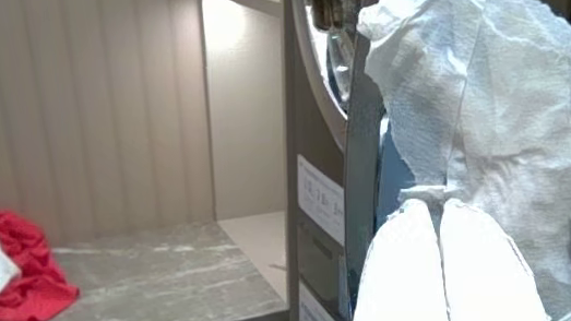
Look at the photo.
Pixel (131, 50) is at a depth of 1.68 m.
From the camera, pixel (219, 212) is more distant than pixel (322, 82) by 0.85 m.
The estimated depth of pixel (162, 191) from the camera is 1.80 m.
